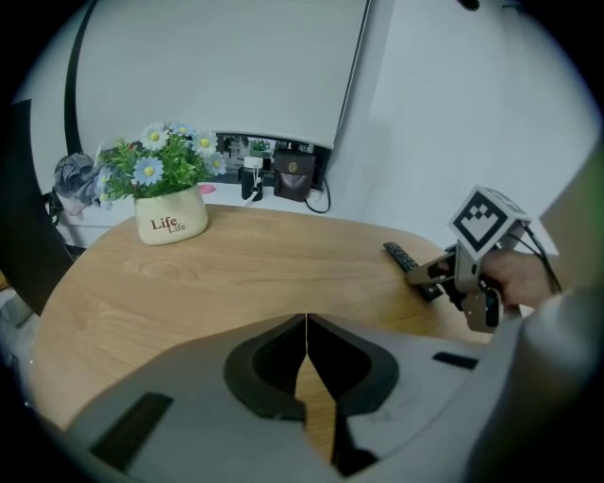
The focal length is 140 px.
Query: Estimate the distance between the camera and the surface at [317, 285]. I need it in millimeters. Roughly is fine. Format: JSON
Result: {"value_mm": 185}
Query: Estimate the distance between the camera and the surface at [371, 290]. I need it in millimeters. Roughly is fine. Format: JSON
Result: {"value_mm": 194}
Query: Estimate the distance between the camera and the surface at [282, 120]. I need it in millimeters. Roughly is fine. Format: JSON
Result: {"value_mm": 414}
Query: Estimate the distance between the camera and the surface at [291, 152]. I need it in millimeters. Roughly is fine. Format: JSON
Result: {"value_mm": 536}
